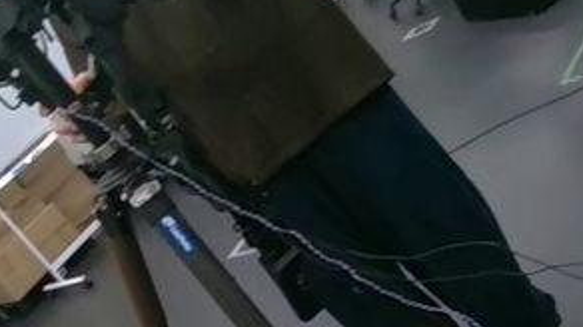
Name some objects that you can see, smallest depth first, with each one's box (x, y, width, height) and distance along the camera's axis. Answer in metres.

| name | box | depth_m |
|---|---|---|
| cardboard box | [24, 205, 56, 58] | 4.724 |
| cardboard box | [16, 142, 60, 59] | 4.787 |
| cardboard box | [50, 167, 46, 62] | 4.841 |

